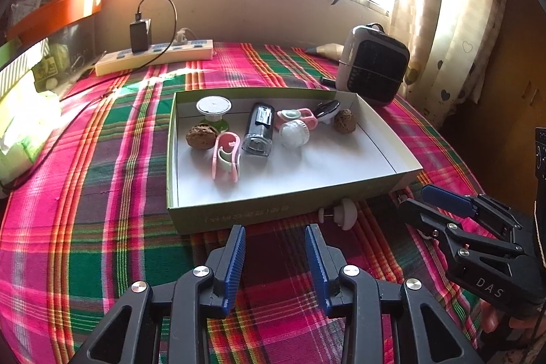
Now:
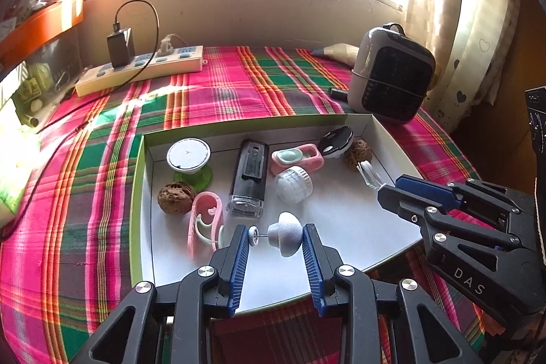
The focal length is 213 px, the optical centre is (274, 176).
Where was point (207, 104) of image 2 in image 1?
[220, 82]
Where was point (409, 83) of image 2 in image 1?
[387, 70]
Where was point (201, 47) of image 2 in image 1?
[211, 41]
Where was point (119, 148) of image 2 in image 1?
[146, 108]
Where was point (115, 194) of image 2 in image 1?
[144, 138]
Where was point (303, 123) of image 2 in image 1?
[301, 95]
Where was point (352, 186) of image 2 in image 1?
[340, 142]
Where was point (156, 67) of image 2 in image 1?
[173, 53]
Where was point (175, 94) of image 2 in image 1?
[192, 74]
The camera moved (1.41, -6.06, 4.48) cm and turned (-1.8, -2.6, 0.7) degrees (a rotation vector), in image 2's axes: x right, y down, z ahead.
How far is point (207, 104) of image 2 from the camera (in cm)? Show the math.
Same point in image 1: (220, 82)
Lens distortion: too large to triangulate
Depth ≈ 24.8 cm
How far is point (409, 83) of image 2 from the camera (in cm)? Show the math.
Same point in image 1: (387, 70)
Lens distortion: too large to triangulate
Depth ≈ 22.5 cm
